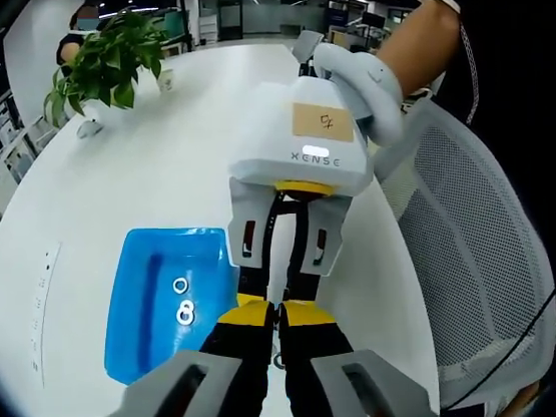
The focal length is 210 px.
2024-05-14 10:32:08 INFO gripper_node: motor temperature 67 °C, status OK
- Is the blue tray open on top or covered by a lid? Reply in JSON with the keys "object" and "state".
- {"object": "blue tray", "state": "open"}
- Taking depth into account, what's the distance between the container at (140, 306) and the point at (323, 270)?
- A straight line from the container at (140, 306) to the point at (323, 270) would be 20.3 centimeters long.
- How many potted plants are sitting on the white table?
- One
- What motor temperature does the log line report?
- 67 °C
- Is it the container at (140, 306) or the point at (262, 254) that's closer to the camera?
- Weighing the container at (140, 306) against the point at (262, 254) for camera distance, the nearer is the point at (262, 254).
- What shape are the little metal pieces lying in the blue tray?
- Round rings
